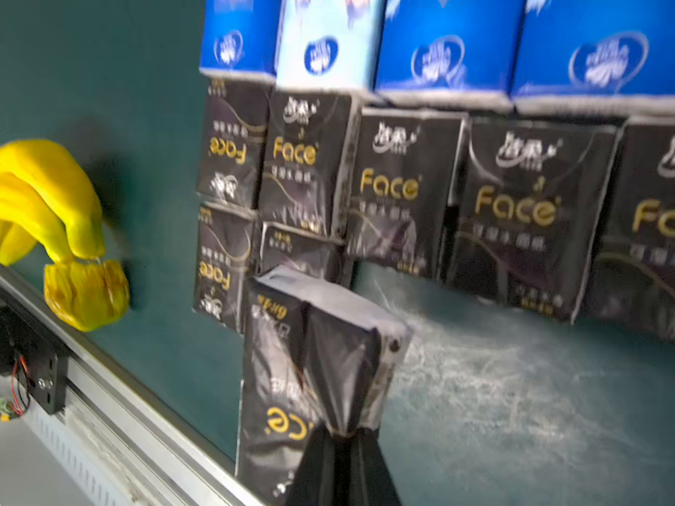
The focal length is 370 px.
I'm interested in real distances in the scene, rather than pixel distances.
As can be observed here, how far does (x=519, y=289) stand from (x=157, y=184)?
0.243m

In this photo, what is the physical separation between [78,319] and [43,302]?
16.2 centimetres

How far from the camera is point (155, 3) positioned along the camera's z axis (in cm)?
25.7

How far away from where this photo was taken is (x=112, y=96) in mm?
286

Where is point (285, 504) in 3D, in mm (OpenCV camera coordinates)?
(-10, 43, 69)

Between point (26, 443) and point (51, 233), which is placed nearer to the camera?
point (51, 233)

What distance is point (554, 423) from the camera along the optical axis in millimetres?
155

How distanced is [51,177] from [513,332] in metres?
0.303

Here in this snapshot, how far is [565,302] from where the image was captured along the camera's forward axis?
13.1 cm

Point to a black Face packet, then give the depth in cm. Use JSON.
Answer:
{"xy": [304, 356], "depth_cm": 8.9}

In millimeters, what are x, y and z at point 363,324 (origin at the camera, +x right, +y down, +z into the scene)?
(6, 15, 87)

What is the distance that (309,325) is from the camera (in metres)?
0.090

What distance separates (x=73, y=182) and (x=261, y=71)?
0.178 meters

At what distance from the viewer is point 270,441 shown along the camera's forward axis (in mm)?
97

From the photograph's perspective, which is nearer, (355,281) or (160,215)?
(355,281)

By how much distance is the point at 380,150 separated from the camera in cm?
15.8

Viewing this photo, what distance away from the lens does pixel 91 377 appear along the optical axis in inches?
12.75

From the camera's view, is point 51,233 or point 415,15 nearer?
point 415,15
